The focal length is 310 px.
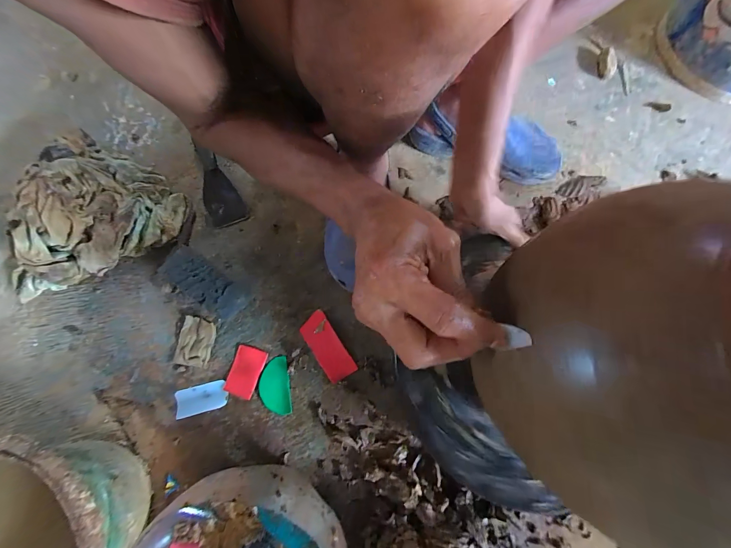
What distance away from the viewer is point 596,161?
1.887 feet

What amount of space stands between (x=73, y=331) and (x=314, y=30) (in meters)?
0.594

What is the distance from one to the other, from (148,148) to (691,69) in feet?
3.309

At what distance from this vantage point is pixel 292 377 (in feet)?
1.578

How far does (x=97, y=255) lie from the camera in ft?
1.617

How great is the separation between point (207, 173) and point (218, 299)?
0.801ft

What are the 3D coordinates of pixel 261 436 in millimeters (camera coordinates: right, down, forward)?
(-155, 242, 465)

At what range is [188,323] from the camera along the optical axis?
1.633ft

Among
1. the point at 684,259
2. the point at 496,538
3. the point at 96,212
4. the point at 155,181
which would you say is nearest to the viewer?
the point at 684,259

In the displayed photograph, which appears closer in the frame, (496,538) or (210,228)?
(496,538)

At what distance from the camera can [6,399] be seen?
1.578ft

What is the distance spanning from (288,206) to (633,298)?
49.3 cm

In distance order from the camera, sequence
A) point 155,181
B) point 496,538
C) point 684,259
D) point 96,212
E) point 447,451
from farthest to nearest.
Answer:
point 155,181
point 96,212
point 496,538
point 447,451
point 684,259

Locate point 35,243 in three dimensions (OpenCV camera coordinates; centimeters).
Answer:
(-48.1, -4.5, 45.5)

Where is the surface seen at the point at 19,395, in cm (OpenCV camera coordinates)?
(-53.6, 18.8, 48.4)

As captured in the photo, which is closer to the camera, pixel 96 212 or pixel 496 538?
pixel 496 538

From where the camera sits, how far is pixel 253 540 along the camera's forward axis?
0.418m

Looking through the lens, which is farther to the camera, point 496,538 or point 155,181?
point 155,181

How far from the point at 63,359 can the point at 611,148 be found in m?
1.014

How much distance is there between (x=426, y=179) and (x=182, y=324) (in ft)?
1.588

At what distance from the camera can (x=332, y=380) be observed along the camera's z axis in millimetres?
484

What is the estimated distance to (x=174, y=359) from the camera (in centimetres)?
48.4

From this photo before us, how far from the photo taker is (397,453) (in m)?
0.450
